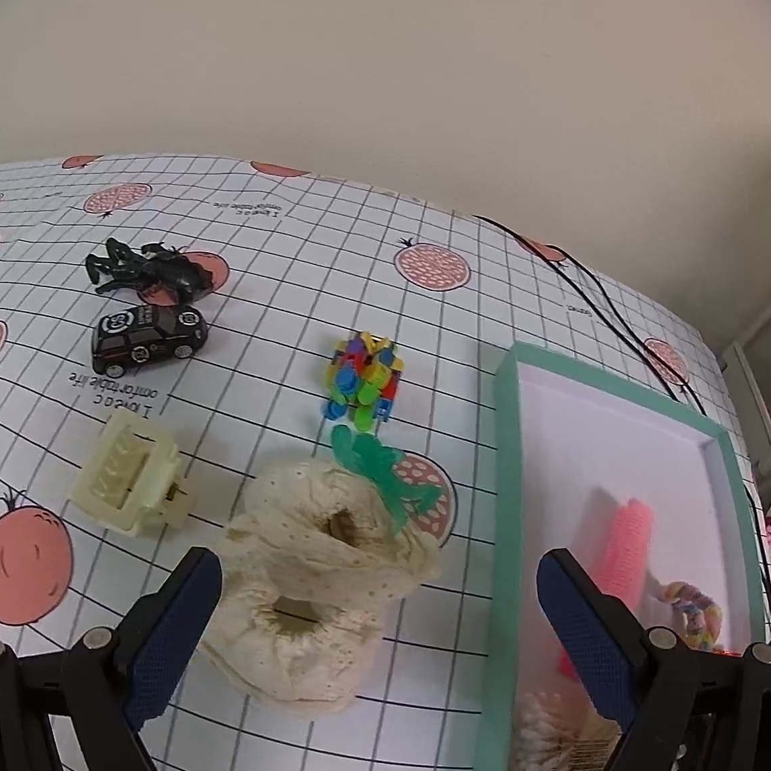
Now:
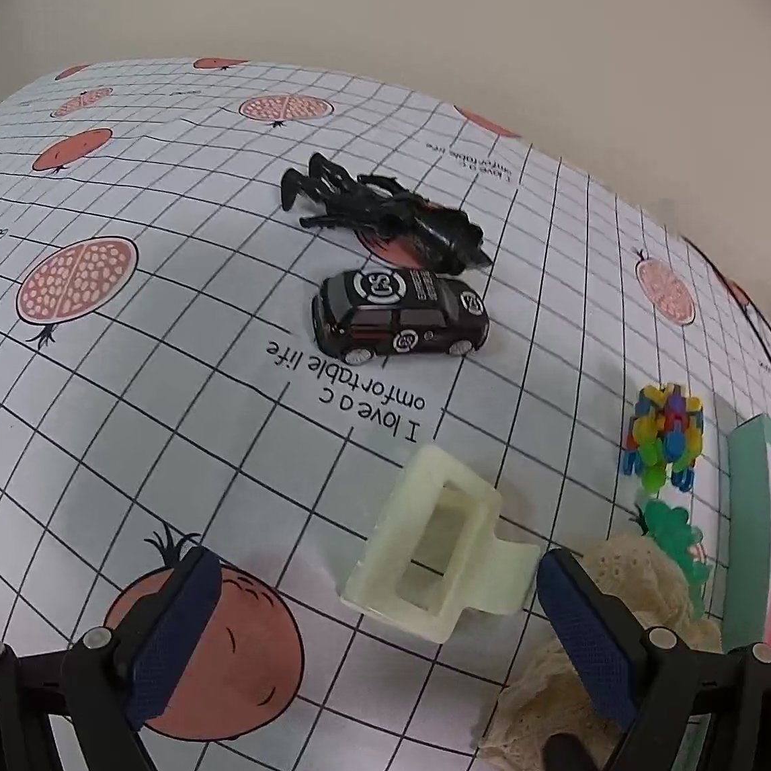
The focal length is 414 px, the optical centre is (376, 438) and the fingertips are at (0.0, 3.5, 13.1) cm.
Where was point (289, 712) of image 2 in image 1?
[65, 600]
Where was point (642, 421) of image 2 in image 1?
[326, 369]
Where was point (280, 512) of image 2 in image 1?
[66, 471]
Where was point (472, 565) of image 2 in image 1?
[145, 482]
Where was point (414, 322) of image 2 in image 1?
[139, 340]
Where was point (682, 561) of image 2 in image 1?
[381, 479]
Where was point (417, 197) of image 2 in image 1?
[168, 254]
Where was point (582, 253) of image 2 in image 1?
[332, 257]
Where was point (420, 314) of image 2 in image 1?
[141, 334]
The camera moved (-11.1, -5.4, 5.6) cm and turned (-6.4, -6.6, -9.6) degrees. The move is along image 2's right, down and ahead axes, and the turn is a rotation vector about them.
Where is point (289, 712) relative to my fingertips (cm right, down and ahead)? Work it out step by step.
Same point in image 1: (65, 600)
Lens distortion: large, but it mostly cancels out here
With the camera's turn undone = (65, 600) rotated by (6.4, 6.6, 9.6) degrees = (125, 495)
Parallax in y = 495 - 712 = -217 px
Pixels from centre = 495 - 438 = 57 px
Depth = (focal length × move down - pixels from centre × move ahead) / parallax = (414 × (-5.4) - 57 × 5.6) / (-217) = (-2235.6 - 319.2) / (-217) = -2554.8 / (-217) = 11.8 cm
Right of the camera ≈ -3.0 cm
Down from the camera ≈ 9.5 cm
From the fingertips = (right, down, depth) - fingertips = (-3.0, 9.5, 11.8) - (0.0, 3.5, 13.1) = (-3.0, 6.0, -1.3) cm
Between the fingers? no
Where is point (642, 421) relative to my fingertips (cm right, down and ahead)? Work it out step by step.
Same point in image 1: (326, 369)
Lens distortion: too large to triangulate
Estimated depth ≈ 15.6 cm
Right of the camera ≈ 11.9 cm
Down from the camera ≈ -0.8 cm
From the fingertips = (right, down, depth) - fingertips = (11.9, -0.8, 15.6) - (0.0, 3.5, 13.1) = (11.9, -4.3, 2.5) cm
Between the fingers? no
